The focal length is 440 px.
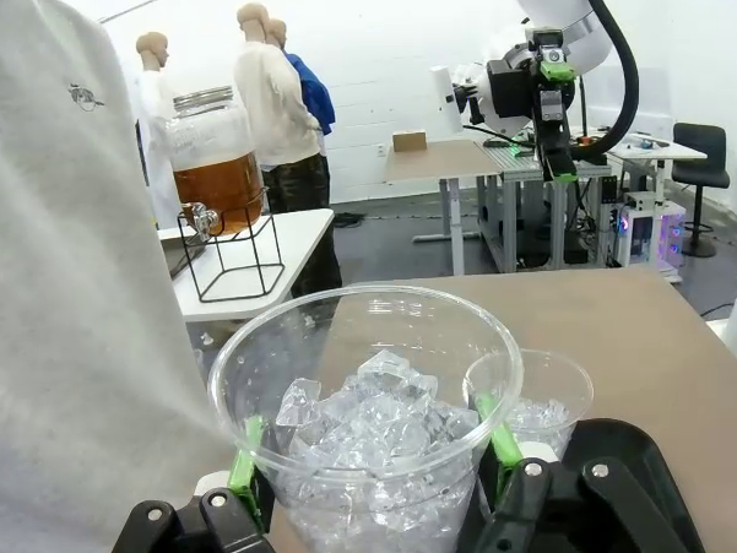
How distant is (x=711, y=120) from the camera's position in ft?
9.227

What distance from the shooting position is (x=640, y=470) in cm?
35.0

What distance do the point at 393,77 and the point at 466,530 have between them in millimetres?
3847

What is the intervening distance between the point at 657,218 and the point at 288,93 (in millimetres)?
2181

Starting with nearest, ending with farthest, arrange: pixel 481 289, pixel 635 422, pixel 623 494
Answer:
pixel 623 494 → pixel 635 422 → pixel 481 289

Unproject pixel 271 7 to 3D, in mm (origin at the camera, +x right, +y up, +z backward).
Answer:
(-858, 2383, -3371)

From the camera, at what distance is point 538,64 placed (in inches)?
13.62

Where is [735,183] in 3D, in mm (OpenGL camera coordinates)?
(3101, 829, -2782)

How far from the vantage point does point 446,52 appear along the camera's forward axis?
3486 millimetres

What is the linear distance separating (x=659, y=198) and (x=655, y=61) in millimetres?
2141

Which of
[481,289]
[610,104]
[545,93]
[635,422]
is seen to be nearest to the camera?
[545,93]

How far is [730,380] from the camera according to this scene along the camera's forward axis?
42.4 centimetres

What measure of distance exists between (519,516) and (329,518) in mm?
52

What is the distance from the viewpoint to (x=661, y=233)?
2342 millimetres

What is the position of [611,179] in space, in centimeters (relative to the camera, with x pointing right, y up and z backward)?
(131.7, 53.8, -212.8)

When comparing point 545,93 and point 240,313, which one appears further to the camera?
point 240,313

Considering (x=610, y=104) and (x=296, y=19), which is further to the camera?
(x=296, y=19)

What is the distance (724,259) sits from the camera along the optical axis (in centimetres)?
254.9

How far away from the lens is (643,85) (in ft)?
5.901

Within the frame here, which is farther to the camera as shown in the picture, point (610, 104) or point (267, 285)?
point (610, 104)

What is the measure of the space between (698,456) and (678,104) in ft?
14.063

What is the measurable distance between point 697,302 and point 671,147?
938mm

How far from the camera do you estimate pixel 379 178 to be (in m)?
4.099
